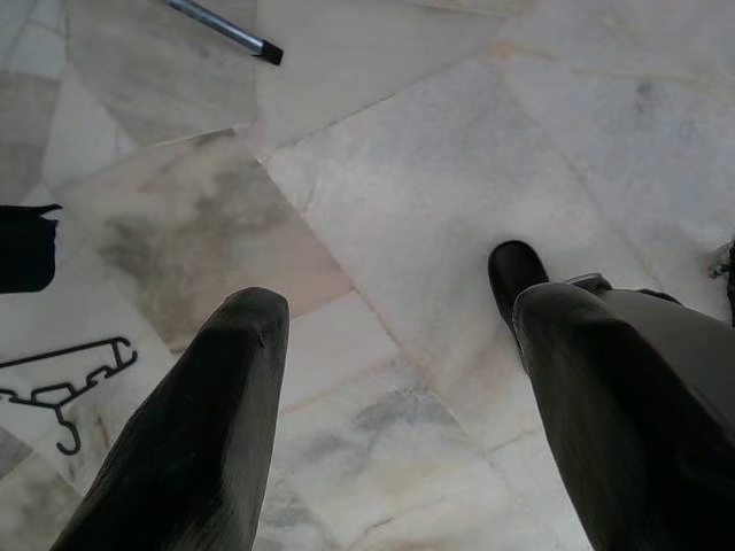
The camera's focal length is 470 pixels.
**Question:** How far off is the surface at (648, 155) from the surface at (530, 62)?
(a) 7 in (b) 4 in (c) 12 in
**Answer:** (a)

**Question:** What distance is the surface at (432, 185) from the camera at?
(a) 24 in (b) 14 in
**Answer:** (a)

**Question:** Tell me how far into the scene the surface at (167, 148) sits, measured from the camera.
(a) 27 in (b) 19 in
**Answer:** (a)

